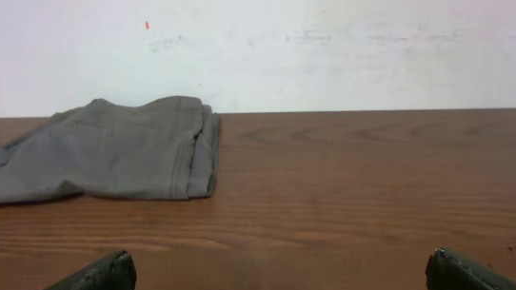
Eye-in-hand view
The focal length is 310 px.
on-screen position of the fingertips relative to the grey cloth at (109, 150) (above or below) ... below
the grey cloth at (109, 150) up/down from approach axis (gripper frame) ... down by 4.2in
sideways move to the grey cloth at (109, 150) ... left by 9.3in
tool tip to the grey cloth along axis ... 12.2in
